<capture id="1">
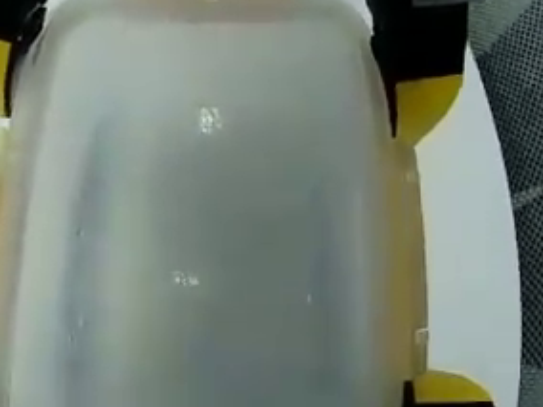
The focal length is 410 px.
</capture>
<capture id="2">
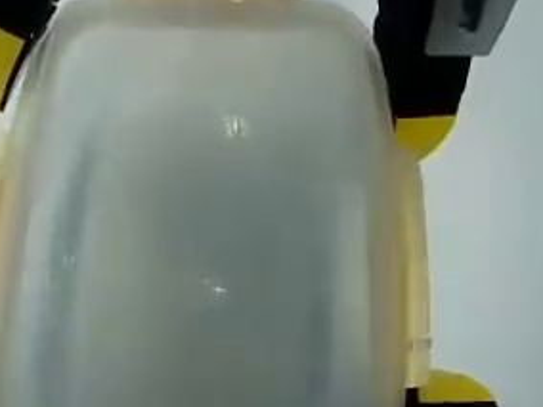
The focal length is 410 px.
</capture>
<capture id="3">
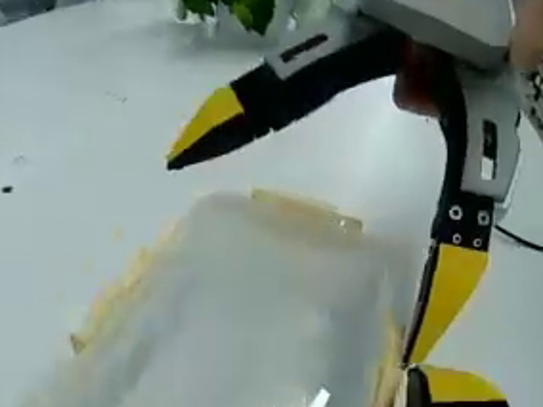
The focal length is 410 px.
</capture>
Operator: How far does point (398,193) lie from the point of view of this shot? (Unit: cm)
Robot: 38.1
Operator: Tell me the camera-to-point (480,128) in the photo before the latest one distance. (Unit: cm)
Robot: 20.1
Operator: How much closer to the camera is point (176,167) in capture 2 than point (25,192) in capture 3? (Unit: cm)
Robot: 17.5
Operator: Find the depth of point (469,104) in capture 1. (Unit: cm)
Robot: 20.1
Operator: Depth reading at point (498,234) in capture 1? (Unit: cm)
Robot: 18.0
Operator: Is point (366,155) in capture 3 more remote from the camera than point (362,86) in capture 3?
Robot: No
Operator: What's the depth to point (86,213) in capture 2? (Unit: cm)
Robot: 11.7
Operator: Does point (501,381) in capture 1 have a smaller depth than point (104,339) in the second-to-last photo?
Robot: No
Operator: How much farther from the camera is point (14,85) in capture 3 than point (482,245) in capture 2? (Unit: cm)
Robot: 31.0
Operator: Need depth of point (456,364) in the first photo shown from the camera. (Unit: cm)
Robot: 16.0
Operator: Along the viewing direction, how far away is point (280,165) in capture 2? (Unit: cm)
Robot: 13.0
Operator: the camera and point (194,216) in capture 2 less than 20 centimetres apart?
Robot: Yes
